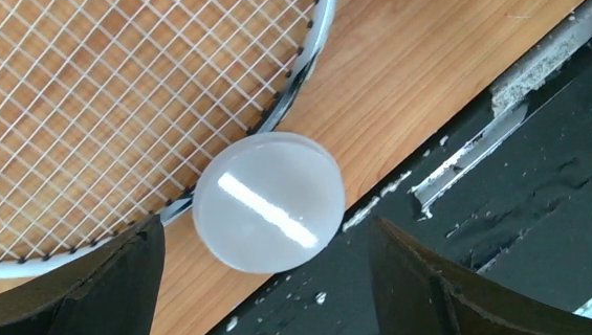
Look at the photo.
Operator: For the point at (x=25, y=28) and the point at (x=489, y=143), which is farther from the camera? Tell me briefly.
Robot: The point at (x=489, y=143), I'd say.
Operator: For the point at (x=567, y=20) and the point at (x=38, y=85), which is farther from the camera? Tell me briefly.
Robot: The point at (x=567, y=20), I'd say.
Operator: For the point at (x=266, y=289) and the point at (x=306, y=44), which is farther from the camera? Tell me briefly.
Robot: The point at (x=266, y=289), I'd say.
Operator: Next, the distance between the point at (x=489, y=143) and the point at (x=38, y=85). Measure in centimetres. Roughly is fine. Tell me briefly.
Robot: Best guess: 20 cm.
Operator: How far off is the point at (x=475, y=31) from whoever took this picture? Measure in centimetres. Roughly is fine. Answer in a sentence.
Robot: I'd say 20 cm.
